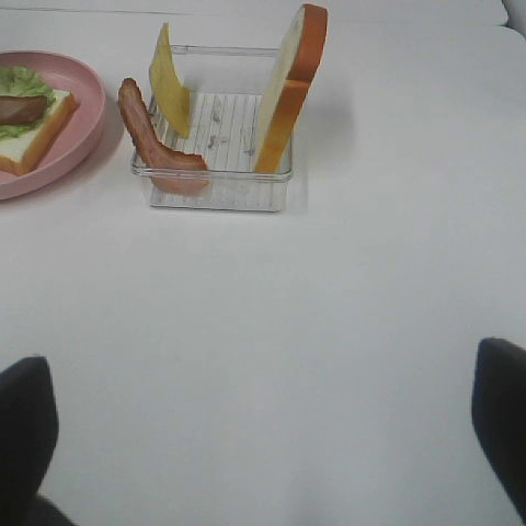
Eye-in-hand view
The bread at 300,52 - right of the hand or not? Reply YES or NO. YES.
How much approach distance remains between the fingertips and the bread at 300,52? Still 0.338m.
